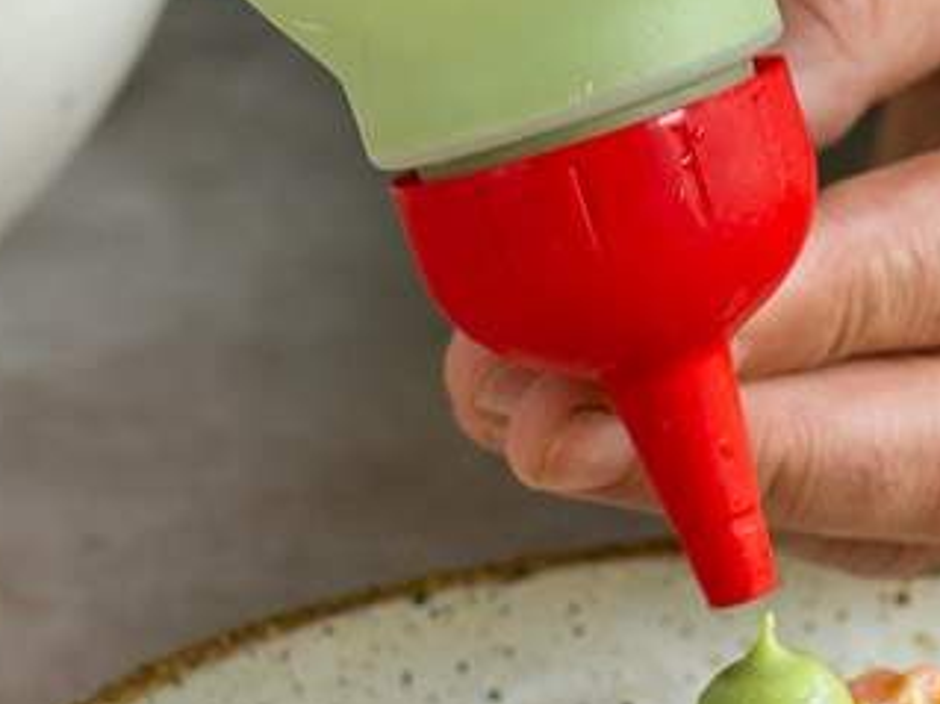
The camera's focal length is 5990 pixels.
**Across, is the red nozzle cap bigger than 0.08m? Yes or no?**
no

